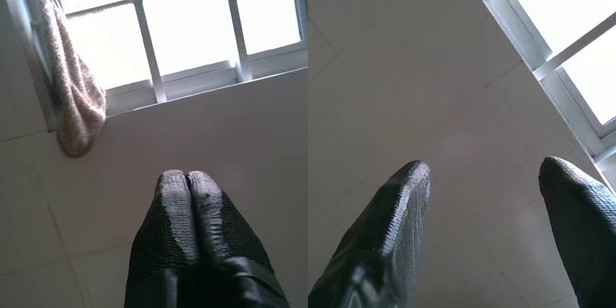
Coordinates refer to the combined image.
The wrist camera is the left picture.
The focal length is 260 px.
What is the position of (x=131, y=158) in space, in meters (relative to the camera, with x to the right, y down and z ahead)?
(-0.038, 0.008, 0.447)

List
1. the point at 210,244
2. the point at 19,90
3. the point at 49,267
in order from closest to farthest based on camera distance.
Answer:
the point at 210,244, the point at 19,90, the point at 49,267

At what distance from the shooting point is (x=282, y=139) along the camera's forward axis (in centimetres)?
44.3

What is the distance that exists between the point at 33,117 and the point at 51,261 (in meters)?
0.26

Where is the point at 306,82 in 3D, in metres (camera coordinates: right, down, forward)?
(0.262, -0.122, 0.427)

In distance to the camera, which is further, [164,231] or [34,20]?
[34,20]

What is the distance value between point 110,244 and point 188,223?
0.45m

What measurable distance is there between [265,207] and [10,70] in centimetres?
48.9

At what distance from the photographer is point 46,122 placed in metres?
0.44

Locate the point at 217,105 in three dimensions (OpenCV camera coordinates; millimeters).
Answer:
(107, -83, 434)

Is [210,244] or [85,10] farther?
[85,10]

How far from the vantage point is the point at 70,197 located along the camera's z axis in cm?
46.2

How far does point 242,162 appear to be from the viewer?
17.69 inches

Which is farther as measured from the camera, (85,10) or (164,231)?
(85,10)

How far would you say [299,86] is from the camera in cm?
42.9

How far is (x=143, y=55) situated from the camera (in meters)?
0.52

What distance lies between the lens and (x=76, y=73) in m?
0.44

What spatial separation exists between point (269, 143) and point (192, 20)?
280 mm

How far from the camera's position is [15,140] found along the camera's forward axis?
44.2cm

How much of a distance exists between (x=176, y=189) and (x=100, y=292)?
503mm

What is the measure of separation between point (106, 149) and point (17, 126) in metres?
0.15

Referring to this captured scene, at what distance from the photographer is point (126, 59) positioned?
0.52 meters

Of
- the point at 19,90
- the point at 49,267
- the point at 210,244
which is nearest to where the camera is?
the point at 210,244
